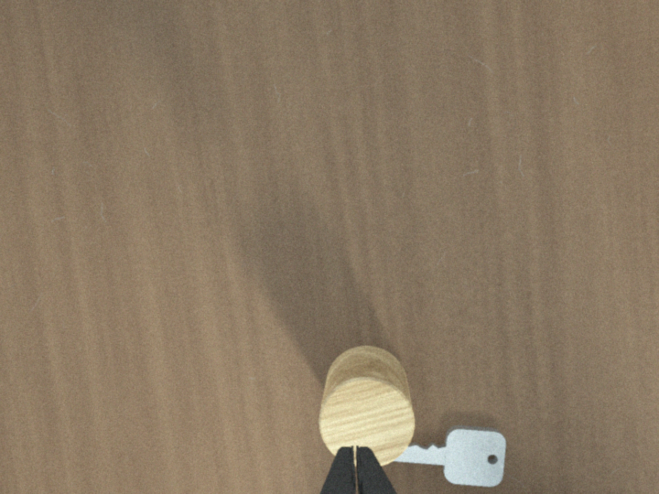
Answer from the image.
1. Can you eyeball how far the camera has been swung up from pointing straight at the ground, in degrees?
8
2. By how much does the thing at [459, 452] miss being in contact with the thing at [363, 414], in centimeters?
1
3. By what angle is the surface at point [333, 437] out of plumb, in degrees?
90
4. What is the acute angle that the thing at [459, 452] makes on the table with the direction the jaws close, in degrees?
2
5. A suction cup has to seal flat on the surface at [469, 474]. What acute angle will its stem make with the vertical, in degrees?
0
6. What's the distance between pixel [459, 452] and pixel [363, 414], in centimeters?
6
